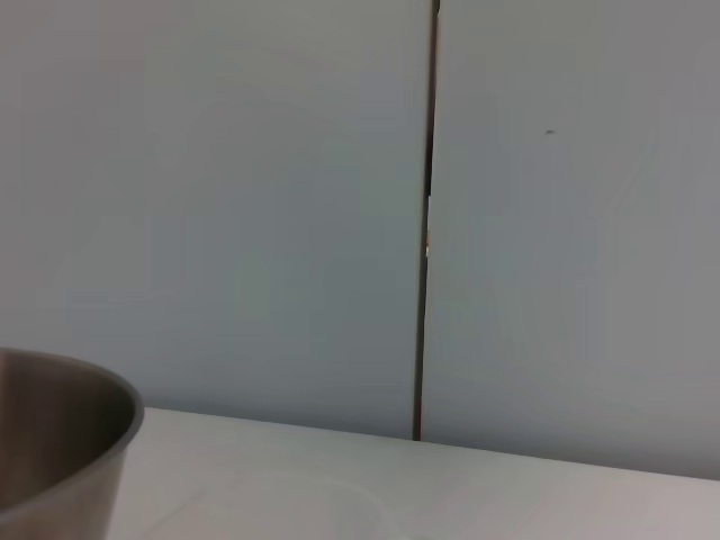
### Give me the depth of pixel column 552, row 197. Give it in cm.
45 centimetres.

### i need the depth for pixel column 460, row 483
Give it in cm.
42 centimetres.

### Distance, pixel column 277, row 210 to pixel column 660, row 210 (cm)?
25 centimetres.

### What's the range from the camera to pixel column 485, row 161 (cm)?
45 centimetres.

